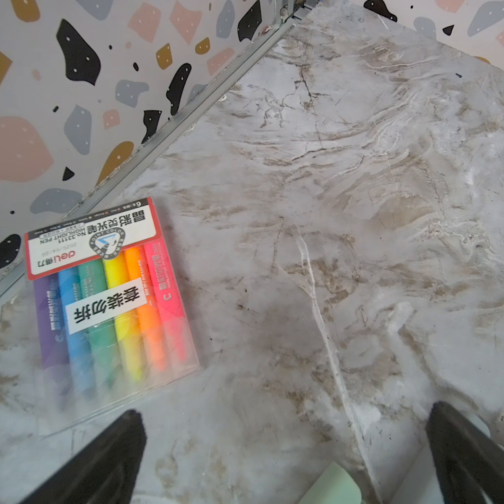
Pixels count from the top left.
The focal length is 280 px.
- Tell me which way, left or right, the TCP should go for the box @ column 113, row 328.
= left
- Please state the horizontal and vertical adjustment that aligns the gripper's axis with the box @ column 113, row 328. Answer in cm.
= 11.2 left and 3.4 down
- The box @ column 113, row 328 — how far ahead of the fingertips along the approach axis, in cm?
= 8.8
